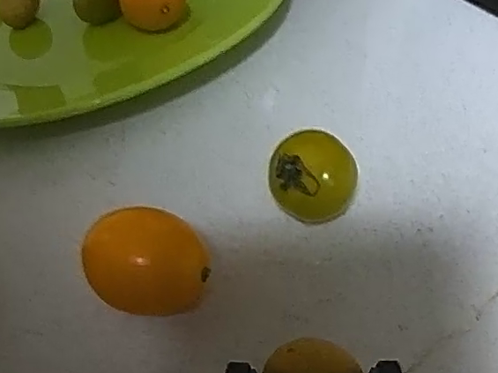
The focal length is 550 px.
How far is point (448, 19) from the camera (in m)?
0.268
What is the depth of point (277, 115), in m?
0.219
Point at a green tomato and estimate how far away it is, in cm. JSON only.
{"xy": [311, 167], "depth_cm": 16.7}
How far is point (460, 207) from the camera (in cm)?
18.8
